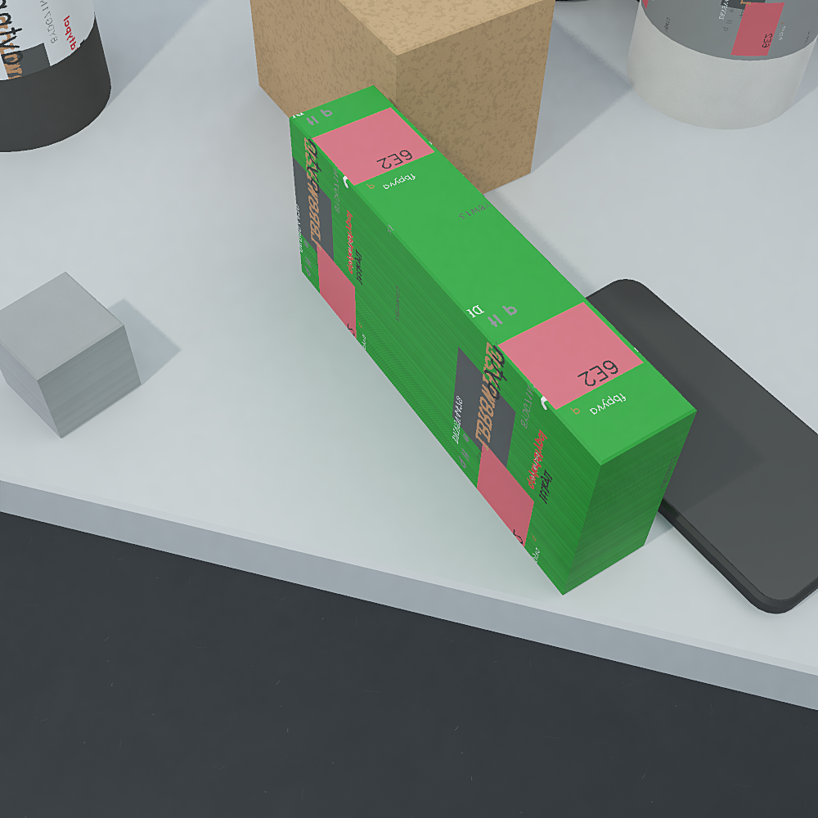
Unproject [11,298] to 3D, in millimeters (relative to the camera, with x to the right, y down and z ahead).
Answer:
(-169, -47, 459)

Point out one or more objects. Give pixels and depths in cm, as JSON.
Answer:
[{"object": "box", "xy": [484, 339], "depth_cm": 34.4}]

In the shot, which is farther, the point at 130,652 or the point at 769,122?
the point at 130,652

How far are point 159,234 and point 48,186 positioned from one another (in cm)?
6.3

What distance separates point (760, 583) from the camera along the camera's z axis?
376 mm

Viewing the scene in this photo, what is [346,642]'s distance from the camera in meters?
1.08

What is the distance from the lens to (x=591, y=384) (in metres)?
0.33

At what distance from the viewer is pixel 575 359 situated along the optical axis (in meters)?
0.34

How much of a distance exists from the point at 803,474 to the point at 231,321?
0.774ft

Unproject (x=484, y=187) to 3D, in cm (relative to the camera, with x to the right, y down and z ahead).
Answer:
(3.5, -10.2, 50.0)

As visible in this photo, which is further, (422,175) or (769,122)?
(769,122)

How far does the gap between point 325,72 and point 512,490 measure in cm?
21.3

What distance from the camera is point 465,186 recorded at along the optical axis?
38.3cm

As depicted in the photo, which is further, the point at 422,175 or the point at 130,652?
the point at 130,652

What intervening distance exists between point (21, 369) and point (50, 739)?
72.4 cm

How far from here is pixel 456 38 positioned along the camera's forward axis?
42.3cm

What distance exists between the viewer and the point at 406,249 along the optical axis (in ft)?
1.20

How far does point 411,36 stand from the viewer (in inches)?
16.42
